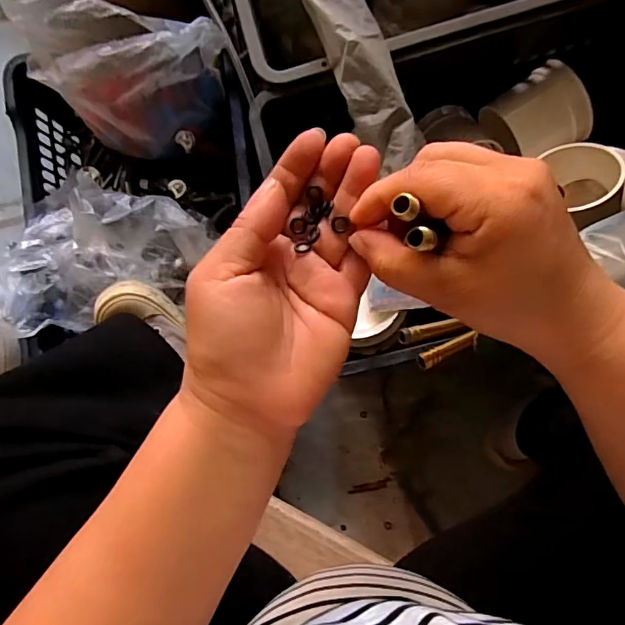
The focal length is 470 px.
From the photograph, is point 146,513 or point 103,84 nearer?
point 146,513

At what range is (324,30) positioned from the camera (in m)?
0.530

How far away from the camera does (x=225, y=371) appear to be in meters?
0.205

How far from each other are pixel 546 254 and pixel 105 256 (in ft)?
1.930

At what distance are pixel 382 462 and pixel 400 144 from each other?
1.645 ft

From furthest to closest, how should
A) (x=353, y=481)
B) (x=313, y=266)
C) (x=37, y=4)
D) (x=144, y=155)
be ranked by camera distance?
1. (x=353, y=481)
2. (x=144, y=155)
3. (x=37, y=4)
4. (x=313, y=266)

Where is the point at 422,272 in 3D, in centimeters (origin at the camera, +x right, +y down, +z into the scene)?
(4.8, -1.7, 20.7)

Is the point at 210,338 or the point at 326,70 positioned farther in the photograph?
the point at 326,70

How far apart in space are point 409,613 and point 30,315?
577 mm

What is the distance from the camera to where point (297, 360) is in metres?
0.218

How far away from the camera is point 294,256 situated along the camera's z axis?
0.241 m

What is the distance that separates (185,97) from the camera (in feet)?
2.242

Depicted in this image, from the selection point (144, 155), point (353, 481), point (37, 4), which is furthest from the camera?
point (353, 481)

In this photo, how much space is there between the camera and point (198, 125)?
0.702m

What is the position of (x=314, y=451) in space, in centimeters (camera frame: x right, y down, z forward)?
(0.4, 23.3, 78.3)

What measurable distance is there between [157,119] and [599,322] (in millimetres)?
665

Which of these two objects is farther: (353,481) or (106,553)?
(353,481)

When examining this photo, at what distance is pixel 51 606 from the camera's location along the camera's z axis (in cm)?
20.8

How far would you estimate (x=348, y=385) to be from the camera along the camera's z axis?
0.782m

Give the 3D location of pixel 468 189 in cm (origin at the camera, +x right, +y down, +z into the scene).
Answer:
(6.1, -4.8, 18.7)

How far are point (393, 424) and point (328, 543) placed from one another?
307 millimetres

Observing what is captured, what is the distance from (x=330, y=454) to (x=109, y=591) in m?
0.601

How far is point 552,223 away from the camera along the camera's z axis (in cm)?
18.9
